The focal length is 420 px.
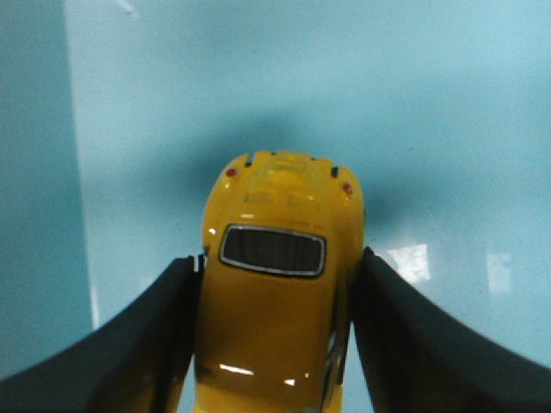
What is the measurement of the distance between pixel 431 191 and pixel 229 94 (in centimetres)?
10.4

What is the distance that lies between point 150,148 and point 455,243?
14.9 cm

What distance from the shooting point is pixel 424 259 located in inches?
7.69

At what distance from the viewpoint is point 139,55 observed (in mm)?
202

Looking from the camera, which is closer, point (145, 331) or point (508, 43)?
point (145, 331)

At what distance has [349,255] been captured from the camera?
112mm

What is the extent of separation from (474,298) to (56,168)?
195mm

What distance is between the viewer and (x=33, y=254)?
0.17 m

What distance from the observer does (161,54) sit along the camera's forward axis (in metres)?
0.20

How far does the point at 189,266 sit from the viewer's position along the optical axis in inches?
4.43

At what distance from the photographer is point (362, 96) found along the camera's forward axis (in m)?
0.20

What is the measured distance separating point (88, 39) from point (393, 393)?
0.649 ft

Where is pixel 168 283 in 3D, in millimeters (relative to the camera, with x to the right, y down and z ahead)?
(-26, 23, 101)

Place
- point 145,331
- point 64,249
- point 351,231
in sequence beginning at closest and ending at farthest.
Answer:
point 145,331 → point 351,231 → point 64,249

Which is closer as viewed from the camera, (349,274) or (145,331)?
(145,331)

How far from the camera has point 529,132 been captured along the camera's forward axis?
190 mm

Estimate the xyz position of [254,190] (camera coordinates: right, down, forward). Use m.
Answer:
(-0.006, 0.001, 0.109)

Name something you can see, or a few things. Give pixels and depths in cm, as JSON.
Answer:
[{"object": "yellow beetle", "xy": [275, 310], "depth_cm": 9.9}, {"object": "blue box", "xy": [430, 103], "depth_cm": 19.3}]
